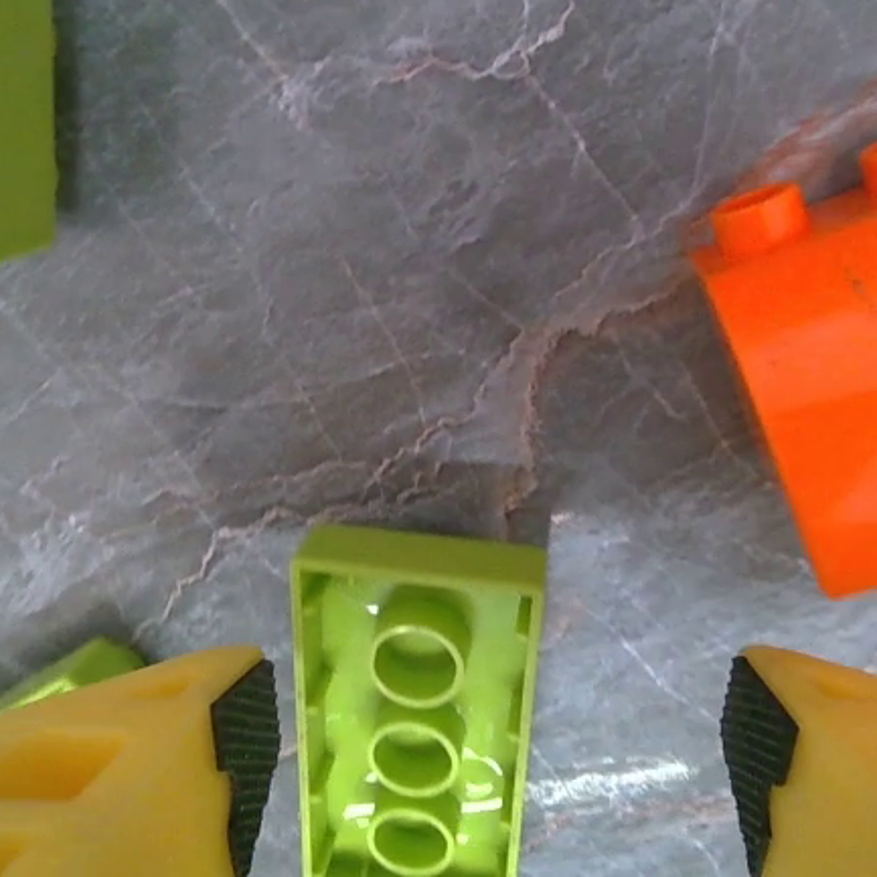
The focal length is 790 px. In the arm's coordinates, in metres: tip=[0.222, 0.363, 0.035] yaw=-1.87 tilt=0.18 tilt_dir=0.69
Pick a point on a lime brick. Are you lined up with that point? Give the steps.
Lime brick: at (418, 705)
Going straight down, the gripper lands at: (512, 619)
Offset right in the picture ≈ -0.012 m
Offset up in the picture ≈ -0.012 m
Picture right, in the arm's axes = (cos(yaw), sin(yaw)) = (cos(-1.87), sin(-1.87)) = (-0.295, -0.956)
Picture up, in the arm's axes = (-sin(yaw), cos(yaw)) = (0.956, -0.295)
Move = offset right * picture right + offset up * picture up = -0.012 * (-0.295, -0.956) + (-0.012) * (0.956, -0.295) = (-0.008, 0.015) m
Target = tip + move = (0.222, 0.363) + (-0.008, 0.015) = (0.214, 0.378) m
Distance to move = sqrt((-0.008)^2 + 0.015^2) = 0.017 m
Lined up (within 0.02 m)? 0.017 < 0.02, so yes
